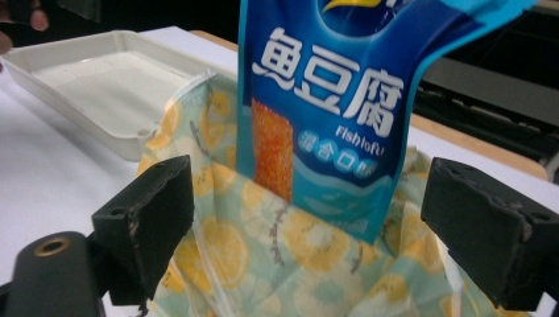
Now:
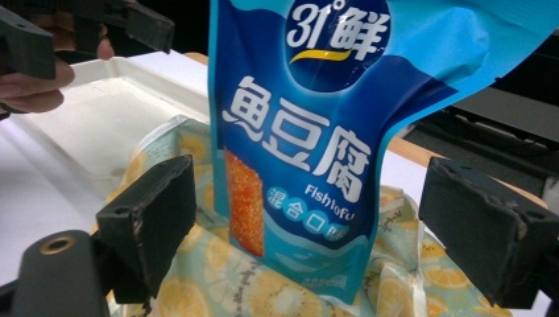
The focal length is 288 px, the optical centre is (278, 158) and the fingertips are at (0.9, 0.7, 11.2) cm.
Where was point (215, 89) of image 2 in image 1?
[245, 43]
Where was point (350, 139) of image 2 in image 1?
[381, 78]
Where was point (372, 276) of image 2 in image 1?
[389, 223]
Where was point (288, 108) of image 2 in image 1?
[320, 55]
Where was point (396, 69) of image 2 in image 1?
[427, 8]
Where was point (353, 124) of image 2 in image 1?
[385, 63]
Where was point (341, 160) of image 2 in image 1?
[371, 99]
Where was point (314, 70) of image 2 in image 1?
[346, 17]
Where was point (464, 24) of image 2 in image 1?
out of view
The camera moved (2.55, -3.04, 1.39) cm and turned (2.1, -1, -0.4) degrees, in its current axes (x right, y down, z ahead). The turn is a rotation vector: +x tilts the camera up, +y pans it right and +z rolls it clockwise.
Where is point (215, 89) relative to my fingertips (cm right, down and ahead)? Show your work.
In image 1: (245, 43)
Lens distortion: small
Corrected for the turn = (245, 43) rotated by (-2.1, 1, 0.4) degrees = (251, 55)
Parallax in x = 251 - 215 = 36 px
Pixels from centre = 251 - 278 = -27 px
Depth = (focal length * move right - pixels from centre * move ahead) / parallax = (288 * 2.55 - (-27) * 1.39) / 36 = (734.4 - (-37.53)) / 36 = 771.93 / 36 = 21.4 cm
Right of the camera = (x - centre x) * depth / focal length = (215 - 278) * 21.4 / 288 = -4.7 cm
Down from the camera = (y - centre y) * depth / focal length = (89 - 158) * 21.4 / 288 = -5.1 cm
From the fingertips = (right, down, depth) - fingertips = (-4.7, -5.1, 21.4) - (0.9, 0.7, 11.2) = (-5.6, -5.8, 10.2) cm
Between the fingers? no
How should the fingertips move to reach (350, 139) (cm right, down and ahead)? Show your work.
In image 1: (381, 78)
Lens distortion: small
Corrected for the turn = (381, 78) rotated by (-2.1, 1, 0.4) degrees = (386, 90)
Parallax in y = 90 - 139 = -49 px
Pixels from centre = 90 - 158 = -68 px
Depth = (focal length * move down - pixels from centre * move ahead) / parallax = (288 * (-3.04) - (-68) * 1.39) / (-49) = (-875.52 - (-94.52)) / (-49) = -781 / (-49) = 15.9 cm
Right of the camera = (x - centre x) * depth / focal length = (350 - 278) * 15.9 / 288 = 4.0 cm
Down from the camera = (y - centre y) * depth / focal length = (139 - 158) * 15.9 / 288 = -1.0 cm
From the fingertips = (right, down, depth) - fingertips = (4.0, -1.0, 15.9) - (0.9, 0.7, 11.2) = (3.1, -1.7, 4.7) cm
Between the fingers? no
